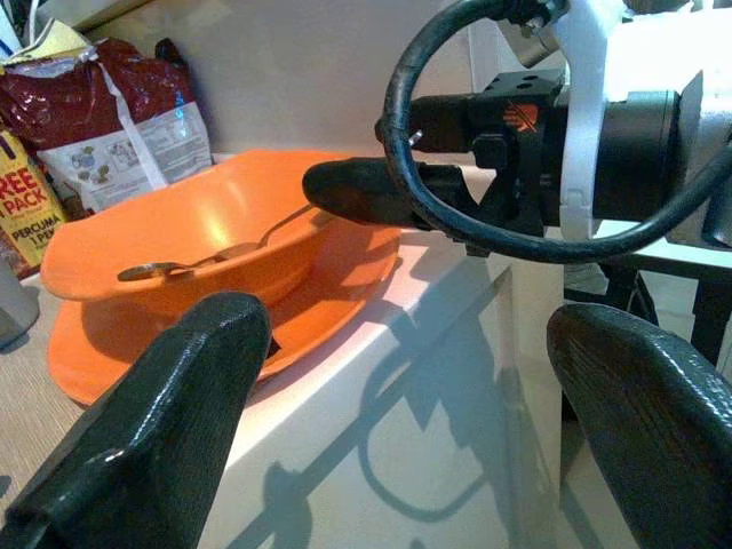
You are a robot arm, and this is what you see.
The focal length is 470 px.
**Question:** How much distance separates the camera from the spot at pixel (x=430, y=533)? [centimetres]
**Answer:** 36.9

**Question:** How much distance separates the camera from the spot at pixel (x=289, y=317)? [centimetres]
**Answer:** 25.7

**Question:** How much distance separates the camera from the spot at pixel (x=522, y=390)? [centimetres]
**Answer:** 43.4

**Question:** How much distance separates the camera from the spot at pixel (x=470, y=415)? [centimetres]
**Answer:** 37.0

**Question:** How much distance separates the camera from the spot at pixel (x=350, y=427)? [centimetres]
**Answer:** 25.4

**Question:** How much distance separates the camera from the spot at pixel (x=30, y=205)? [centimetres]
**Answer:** 41.5

